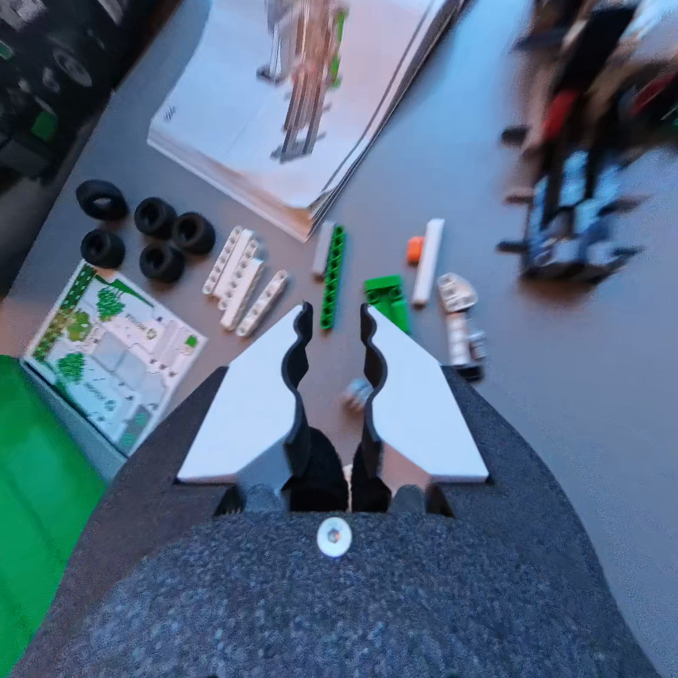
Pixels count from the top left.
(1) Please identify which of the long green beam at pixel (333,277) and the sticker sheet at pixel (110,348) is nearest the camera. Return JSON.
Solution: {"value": "long green beam"}
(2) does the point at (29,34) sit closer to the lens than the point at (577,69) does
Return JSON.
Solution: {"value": false}
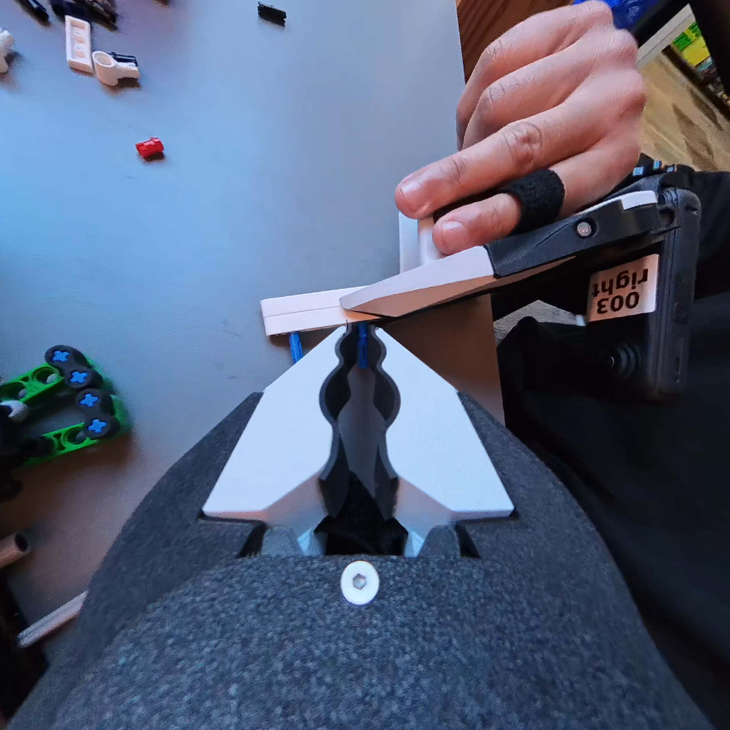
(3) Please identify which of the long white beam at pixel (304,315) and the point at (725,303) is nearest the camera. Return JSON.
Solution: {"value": "long white beam at pixel (304,315)"}
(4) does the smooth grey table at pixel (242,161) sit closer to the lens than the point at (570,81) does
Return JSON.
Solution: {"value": false}
